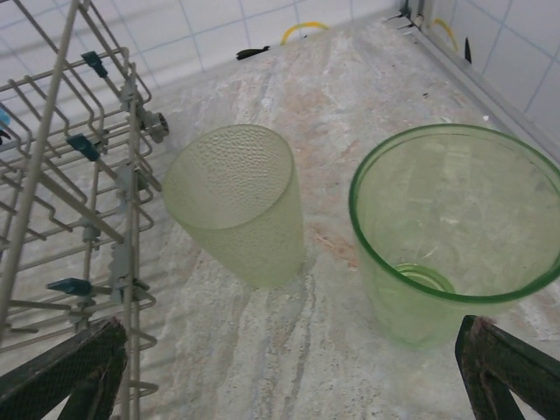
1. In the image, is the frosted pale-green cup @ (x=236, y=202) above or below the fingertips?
above
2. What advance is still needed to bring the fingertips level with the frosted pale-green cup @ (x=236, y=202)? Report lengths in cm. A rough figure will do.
17 cm
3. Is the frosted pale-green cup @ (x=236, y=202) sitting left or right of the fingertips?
left
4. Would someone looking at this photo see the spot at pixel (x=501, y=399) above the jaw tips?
no
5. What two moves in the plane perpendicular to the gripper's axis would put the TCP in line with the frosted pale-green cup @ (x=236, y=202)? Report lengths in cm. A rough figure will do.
4 cm left and 4 cm down
